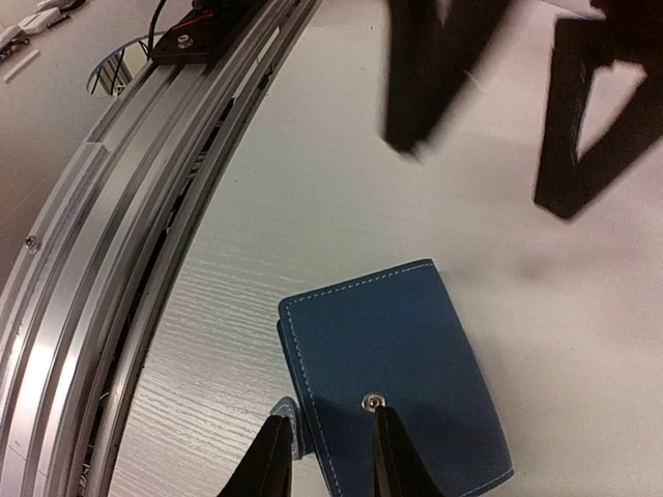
> What is the Euclidean distance between pixel <528, 395> and pixel <592, 386>? (Unit: millimeters)
About 40mm
> How much further from the lens than pixel <234, 476> is pixel <197, 176>? (Unit: millimeters)
About 146mm
> Could you work out the distance between pixel <65, 397> and pixel <32, 273>? (Unit: millimeters)
About 83mm
> Report the point-to-point distance between pixel <609, 75> and pixel <234, 476>. (Unit: millimeters)
About 433mm
> Tell me the distance from the viewpoint to pixel <528, 395>. (Unit: millimeters)
About 142mm
> How far is pixel <65, 397> from me, looking through this camera? (Unit: millimeters)
About 142mm
> How far does the camera sit from pixel <609, 75>? (Unit: millimeters)
About 255mm
